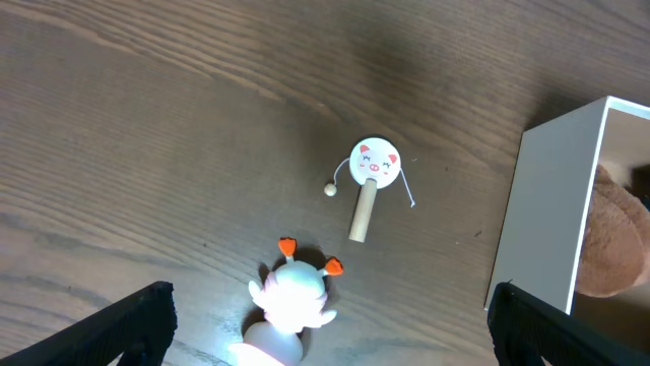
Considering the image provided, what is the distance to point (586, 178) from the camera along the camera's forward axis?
0.24m

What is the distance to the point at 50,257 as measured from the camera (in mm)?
303

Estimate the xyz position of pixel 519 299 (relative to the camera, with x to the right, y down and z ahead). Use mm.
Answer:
(47, 28, 80)

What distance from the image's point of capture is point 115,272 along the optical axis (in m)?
0.30

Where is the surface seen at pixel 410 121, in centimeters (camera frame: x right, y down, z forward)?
(8.5, -6.4, 34.0)

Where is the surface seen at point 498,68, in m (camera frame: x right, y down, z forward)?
(0.184, -0.124, 0.353)

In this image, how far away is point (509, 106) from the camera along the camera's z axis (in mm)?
349

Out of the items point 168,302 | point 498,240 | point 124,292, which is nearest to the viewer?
point 168,302

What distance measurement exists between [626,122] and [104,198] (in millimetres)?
464

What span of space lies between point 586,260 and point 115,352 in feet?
1.05

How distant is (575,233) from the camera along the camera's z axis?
23.4 centimetres

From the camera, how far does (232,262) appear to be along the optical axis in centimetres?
31.2

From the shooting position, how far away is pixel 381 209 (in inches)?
12.87

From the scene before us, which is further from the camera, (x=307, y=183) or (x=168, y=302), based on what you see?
(x=307, y=183)

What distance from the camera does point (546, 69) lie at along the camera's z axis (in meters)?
0.36

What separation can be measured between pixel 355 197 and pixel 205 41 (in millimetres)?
223

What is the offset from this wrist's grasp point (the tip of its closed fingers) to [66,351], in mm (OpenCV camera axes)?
(-48, -2, -34)

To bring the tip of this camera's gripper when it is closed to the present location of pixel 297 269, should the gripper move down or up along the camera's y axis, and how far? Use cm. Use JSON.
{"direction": "down", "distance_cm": 3.9}

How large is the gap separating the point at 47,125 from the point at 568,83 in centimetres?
54.0

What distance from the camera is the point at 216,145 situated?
0.33m

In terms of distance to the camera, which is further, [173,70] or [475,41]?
[475,41]

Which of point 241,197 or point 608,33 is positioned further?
point 608,33

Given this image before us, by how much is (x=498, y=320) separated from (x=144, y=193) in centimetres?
31.9

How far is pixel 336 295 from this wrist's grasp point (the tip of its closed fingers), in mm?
231

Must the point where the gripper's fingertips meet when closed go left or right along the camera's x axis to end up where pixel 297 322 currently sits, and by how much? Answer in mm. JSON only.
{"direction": "left", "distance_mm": 25}

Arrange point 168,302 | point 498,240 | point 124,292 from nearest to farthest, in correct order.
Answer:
point 168,302, point 124,292, point 498,240

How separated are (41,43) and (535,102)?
515 mm
